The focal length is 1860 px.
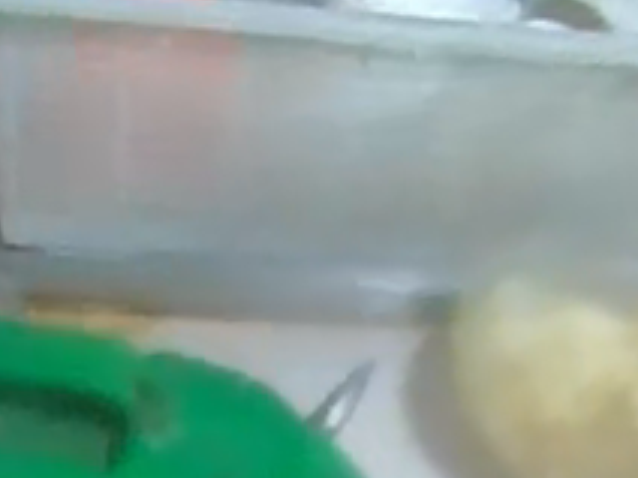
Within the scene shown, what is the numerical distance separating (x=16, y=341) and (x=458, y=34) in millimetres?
393

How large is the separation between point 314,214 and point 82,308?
14.6cm

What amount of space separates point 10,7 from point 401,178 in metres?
0.24

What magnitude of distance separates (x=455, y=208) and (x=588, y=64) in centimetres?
11.7

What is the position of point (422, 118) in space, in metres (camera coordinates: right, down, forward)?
(0.060, -0.069, 1.063)

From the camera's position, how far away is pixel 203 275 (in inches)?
43.43

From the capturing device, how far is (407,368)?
3.478 ft

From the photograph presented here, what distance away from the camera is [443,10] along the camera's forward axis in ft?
3.92

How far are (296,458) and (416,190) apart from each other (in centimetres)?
38.9

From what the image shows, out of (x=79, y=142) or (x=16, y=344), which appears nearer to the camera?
(x=16, y=344)

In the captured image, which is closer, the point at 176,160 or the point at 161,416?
the point at 161,416

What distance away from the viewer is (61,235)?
1.08m

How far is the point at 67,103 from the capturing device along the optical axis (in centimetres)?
105.0

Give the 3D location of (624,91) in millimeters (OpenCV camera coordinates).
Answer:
(171, -82, 1035)

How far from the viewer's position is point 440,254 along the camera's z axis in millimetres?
1094

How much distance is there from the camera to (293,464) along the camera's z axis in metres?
0.71

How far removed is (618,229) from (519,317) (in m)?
0.12

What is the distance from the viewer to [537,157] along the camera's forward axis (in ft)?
3.48

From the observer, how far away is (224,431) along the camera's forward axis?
2.389 ft

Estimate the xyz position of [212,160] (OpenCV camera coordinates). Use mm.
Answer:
(-62, -45, 1080)
